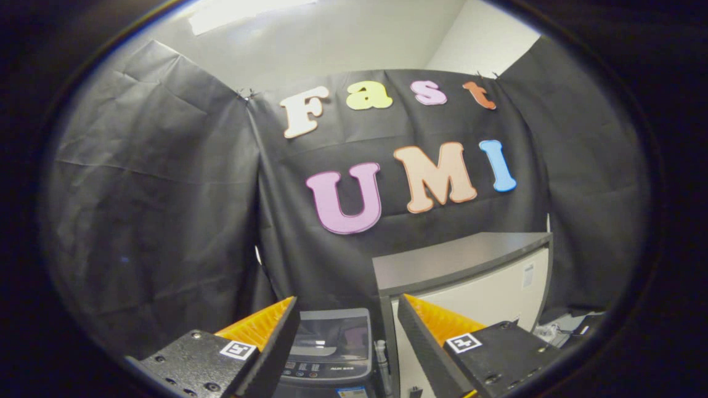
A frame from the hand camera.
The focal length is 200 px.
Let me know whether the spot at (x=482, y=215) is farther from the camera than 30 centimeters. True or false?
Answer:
true
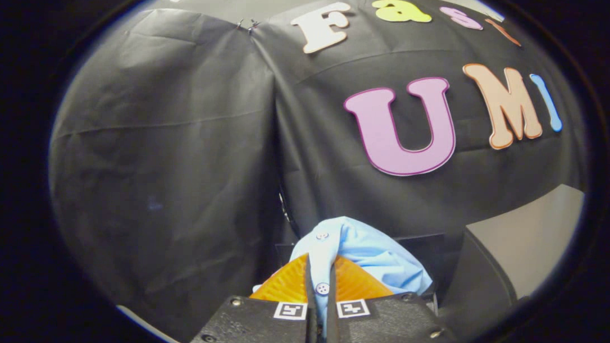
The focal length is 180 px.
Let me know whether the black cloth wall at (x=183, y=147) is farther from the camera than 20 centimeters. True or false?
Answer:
true
